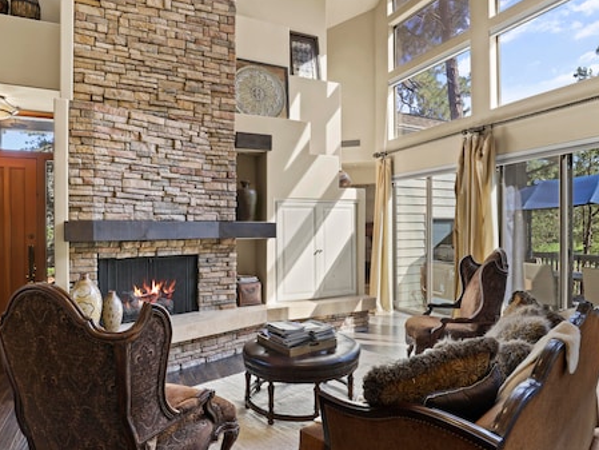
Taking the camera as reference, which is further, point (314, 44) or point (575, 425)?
point (314, 44)

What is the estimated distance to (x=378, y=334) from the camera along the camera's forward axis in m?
5.83

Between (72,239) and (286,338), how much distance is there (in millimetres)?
2323

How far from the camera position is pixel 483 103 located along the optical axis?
5548mm

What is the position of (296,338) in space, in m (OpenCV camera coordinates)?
(-0.02, 0.84, 3.17)

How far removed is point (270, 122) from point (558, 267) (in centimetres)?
392

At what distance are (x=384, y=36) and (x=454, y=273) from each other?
4277mm

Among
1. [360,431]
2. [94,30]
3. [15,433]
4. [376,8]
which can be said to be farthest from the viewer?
[376,8]

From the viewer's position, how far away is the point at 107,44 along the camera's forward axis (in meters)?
4.53

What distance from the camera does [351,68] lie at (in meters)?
7.82

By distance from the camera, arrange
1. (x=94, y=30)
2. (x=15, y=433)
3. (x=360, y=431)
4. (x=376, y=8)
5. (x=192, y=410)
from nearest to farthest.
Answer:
(x=360, y=431) < (x=192, y=410) < (x=15, y=433) < (x=94, y=30) < (x=376, y=8)

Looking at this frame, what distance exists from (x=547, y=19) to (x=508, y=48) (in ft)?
1.75

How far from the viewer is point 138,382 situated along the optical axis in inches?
73.0

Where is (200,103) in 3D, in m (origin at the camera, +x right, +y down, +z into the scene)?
(-1.14, -1.41, 5.08)

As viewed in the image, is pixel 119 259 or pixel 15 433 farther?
pixel 119 259

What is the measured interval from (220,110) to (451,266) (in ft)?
13.0

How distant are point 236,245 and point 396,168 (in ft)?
10.1

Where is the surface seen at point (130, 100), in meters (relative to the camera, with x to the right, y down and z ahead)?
(-1.78, -1.30, 4.63)

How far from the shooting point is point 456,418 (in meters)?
1.46

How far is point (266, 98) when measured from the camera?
5.94 meters

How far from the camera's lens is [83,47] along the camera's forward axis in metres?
4.42

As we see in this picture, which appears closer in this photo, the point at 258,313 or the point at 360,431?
the point at 360,431

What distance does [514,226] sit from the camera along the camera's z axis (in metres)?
5.32
